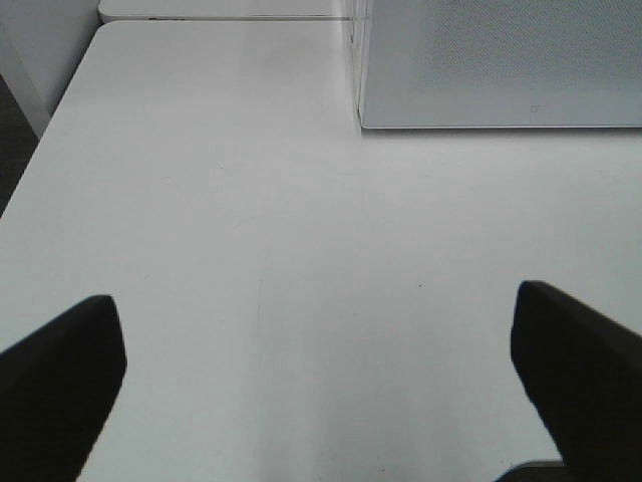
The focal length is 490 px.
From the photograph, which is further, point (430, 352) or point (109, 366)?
point (430, 352)

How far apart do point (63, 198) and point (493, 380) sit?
0.421 metres

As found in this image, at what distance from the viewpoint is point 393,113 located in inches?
20.34

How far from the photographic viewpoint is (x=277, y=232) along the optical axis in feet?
1.509

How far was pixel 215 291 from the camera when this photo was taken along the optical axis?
41.9cm

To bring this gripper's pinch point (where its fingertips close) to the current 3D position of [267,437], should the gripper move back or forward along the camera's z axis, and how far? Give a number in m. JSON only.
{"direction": "forward", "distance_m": 0.224}

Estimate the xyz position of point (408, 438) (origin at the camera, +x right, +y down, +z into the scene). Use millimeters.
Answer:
(62, 152, 345)

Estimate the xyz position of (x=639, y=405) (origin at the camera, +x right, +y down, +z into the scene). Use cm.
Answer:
(5.1, 3.0, 8.0)

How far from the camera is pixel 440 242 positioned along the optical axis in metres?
0.452

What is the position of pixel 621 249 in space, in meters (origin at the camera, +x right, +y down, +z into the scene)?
(0.270, 0.027, 0.446)

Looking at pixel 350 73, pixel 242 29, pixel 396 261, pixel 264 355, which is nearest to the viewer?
pixel 264 355

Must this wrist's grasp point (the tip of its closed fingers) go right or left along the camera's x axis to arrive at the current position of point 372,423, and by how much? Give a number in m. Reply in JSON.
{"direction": "right", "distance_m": 0.038}

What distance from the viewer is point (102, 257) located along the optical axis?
1.452ft

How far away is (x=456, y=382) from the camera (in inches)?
14.57

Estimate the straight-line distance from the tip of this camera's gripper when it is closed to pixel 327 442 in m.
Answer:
0.253

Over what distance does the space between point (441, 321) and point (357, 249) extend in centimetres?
9.7

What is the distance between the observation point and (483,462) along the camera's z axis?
0.336 m

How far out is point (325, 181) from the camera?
0.502 meters

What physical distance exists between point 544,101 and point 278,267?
0.321m

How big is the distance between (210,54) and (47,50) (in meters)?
0.186

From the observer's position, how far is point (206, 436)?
34.6 centimetres

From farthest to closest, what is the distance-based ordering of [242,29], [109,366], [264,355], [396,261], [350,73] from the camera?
[242,29], [350,73], [396,261], [264,355], [109,366]

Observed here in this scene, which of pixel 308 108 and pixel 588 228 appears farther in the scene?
pixel 308 108

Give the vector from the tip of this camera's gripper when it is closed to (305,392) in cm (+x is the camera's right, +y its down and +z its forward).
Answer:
(-1.0, 9.5, 24.4)

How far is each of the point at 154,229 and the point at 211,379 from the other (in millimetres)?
160

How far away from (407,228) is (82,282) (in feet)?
0.952

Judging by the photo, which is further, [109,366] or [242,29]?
[242,29]
